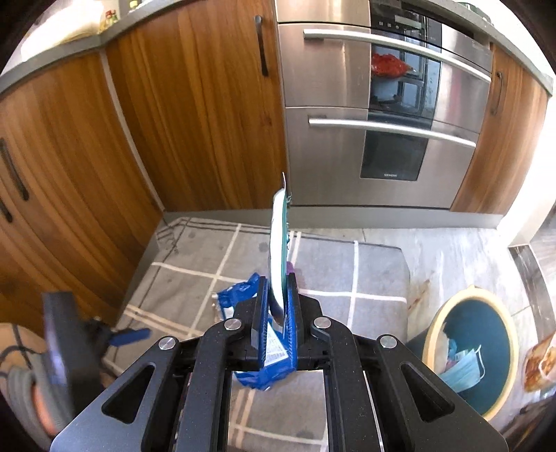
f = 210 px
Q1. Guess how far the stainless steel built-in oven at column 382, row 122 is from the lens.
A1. 43.5 cm.

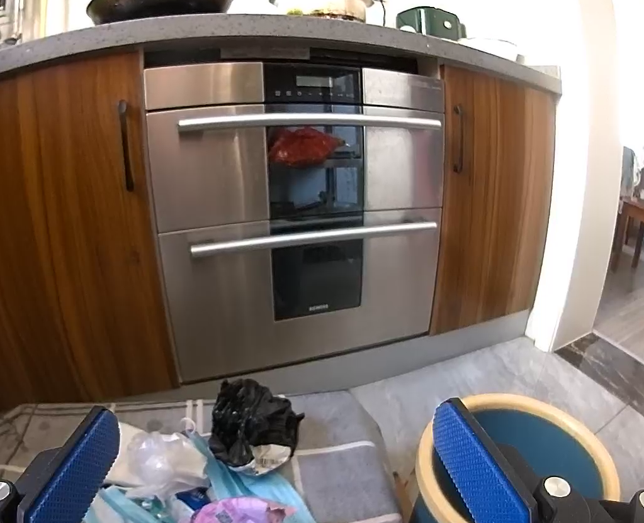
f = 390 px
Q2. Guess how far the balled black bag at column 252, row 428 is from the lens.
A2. 36.9 cm.

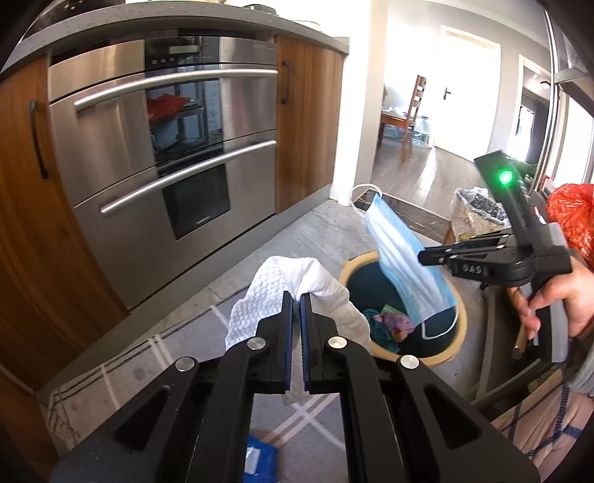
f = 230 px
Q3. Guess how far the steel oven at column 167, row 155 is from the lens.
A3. 41.5 cm.

